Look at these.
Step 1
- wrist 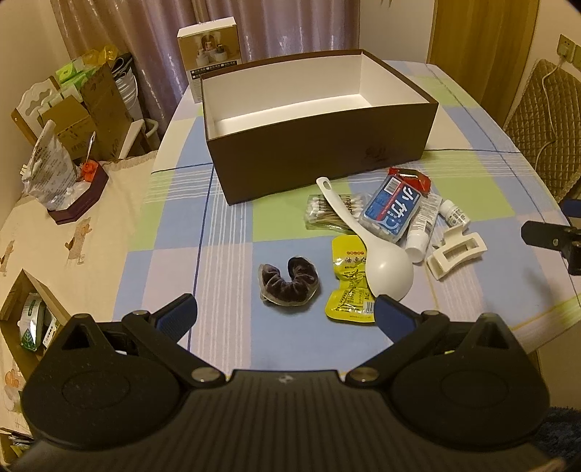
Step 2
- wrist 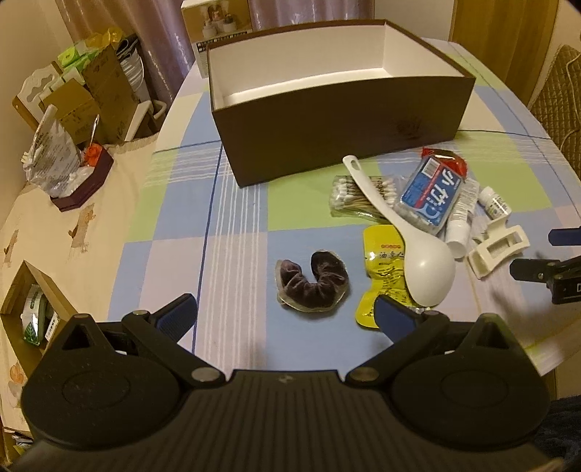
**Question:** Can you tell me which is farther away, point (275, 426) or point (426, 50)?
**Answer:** point (426, 50)

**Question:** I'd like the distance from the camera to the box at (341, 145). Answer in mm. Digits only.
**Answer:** 314

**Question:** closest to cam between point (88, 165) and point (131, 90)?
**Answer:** point (88, 165)

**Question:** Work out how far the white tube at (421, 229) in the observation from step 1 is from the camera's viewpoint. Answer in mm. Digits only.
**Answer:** 308

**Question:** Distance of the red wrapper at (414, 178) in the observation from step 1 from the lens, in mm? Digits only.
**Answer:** 364

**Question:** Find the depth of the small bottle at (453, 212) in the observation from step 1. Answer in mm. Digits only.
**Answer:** 322

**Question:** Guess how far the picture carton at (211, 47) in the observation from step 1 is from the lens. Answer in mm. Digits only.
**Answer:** 480

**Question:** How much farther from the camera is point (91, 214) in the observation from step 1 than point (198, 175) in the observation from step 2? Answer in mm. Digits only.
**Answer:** 435

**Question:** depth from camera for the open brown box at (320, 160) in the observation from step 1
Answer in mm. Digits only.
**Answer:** 368

